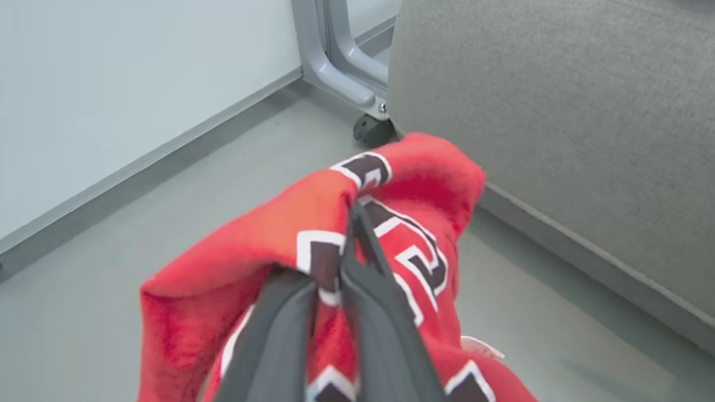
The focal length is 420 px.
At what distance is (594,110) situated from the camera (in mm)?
345

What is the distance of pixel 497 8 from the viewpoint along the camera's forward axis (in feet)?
1.216

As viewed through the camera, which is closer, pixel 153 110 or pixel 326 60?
pixel 153 110

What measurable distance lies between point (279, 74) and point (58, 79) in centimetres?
33.0

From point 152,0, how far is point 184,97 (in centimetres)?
13.7

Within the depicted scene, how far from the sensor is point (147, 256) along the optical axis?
0.542 metres

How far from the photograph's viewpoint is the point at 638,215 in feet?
1.201

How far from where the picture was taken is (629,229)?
378mm

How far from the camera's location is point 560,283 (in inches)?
20.45

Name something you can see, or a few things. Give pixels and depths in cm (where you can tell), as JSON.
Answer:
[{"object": "jersey", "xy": [428, 161]}, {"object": "pale wall panel", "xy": [29, 27], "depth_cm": 38.5}]

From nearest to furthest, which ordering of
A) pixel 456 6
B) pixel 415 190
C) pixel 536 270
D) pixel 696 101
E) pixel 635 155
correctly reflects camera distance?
pixel 415 190, pixel 696 101, pixel 635 155, pixel 456 6, pixel 536 270

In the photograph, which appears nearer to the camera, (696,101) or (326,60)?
(696,101)

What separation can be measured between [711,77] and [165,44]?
21.25 inches

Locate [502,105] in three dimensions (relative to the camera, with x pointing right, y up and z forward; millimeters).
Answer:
(135, 89, 401)

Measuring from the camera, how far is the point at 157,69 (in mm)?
516

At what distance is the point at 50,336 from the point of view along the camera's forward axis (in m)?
0.469

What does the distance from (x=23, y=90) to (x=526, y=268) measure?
2.013ft

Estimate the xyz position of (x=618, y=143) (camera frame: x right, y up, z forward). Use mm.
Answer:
(205, 46, 345)
